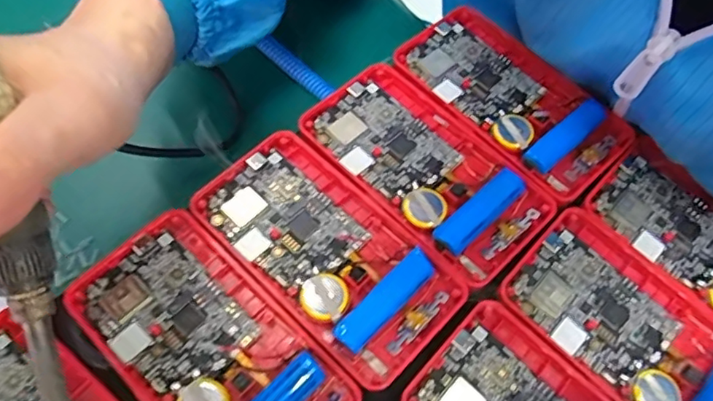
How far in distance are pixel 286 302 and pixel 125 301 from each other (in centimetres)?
6.7

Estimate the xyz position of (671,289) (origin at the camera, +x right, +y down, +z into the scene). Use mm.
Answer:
(143, 41, 256)

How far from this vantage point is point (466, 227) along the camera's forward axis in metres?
0.251

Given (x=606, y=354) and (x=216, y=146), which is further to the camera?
(x=216, y=146)

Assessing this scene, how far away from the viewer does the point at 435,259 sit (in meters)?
0.246

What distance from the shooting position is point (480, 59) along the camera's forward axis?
0.307m

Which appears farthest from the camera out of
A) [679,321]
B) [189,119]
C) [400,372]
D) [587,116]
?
[189,119]

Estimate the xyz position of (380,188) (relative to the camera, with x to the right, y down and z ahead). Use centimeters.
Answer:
(1.1, -0.6, 26.7)

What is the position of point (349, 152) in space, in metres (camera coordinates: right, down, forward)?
(-0.003, -0.023, 0.276)

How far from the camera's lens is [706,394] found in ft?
0.762

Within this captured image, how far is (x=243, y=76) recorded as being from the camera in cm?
35.3

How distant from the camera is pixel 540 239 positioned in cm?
25.6

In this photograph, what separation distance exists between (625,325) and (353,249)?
0.124 meters

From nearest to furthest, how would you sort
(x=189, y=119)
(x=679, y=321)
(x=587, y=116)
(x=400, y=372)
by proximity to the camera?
(x=400, y=372) → (x=679, y=321) → (x=587, y=116) → (x=189, y=119)

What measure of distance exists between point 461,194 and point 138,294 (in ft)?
0.487

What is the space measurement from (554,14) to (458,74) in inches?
2.15

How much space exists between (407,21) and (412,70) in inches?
4.75

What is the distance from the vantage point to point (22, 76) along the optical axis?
0.171 m

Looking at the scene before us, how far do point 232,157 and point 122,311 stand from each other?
13.8cm

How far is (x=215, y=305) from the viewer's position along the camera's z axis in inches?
9.31

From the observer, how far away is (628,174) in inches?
11.00

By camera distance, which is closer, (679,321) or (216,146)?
(679,321)

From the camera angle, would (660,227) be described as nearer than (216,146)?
Yes
